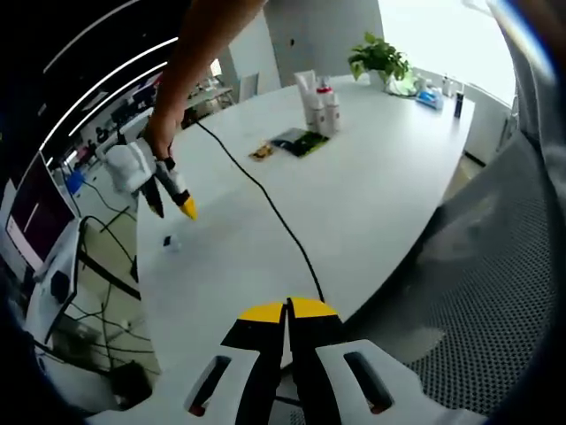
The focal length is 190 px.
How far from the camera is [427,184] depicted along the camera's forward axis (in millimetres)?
300

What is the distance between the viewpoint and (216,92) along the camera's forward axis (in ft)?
7.141

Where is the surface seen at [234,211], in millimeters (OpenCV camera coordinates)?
(-98, -2, 349)

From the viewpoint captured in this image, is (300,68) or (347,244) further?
(300,68)

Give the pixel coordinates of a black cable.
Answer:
[286, 227]

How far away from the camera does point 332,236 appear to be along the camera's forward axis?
0.271 meters

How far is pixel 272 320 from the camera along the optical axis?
83 mm

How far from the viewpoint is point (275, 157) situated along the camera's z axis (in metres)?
0.449

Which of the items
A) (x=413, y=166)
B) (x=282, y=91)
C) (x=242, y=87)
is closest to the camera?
(x=413, y=166)

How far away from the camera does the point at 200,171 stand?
1.612 ft

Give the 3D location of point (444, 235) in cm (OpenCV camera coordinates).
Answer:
(25.6, 3.8, 22.3)

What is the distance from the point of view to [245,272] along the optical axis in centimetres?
25.9

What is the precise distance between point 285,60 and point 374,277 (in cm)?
387.8

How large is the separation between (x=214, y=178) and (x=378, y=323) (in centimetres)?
45.3

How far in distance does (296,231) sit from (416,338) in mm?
237

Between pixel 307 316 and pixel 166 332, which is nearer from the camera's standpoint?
pixel 307 316

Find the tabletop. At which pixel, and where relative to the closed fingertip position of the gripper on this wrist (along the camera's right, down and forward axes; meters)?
[372, 187], offset (0.164, -0.097, 0.199)

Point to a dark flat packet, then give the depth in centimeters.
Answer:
(298,142), 47.1 centimeters

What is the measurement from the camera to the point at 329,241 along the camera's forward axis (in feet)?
0.880

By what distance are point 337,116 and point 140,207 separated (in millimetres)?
638

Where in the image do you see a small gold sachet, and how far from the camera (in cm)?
[260,152], 47.6 cm
